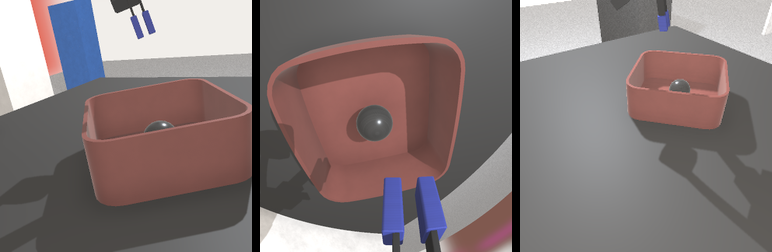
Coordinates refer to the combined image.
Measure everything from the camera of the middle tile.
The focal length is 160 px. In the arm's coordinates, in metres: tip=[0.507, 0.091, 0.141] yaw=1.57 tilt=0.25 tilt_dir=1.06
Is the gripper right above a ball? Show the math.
Ball: pixel (374, 123)
Where the gripper would land: (372, 86)
Error right in the image ≈ -0.005 m
Error up in the image ≈ -0.035 m
Image right, in the arm's axes = (cos(yaw), sin(yaw)) = (cos(1.57), sin(1.57)) = (0.001, 1.000)
Image up, in the arm's axes = (-sin(yaw), cos(yaw)) = (-1.000, 0.001)
Move = error right * image right + error up * image up = -0.005 * (0.001, 1.000) + (-0.035) * (-1.000, 0.001) = (0.035, -0.005) m
Target = tip + move = (0.507, 0.091) + (0.035, -0.005) = (0.542, 0.086) m
Distance to move = sqrt(0.035^2 + (-0.005)^2) = 0.035 m
Lined up (within 0.02 m)? 0.035 >= 0.02, so no
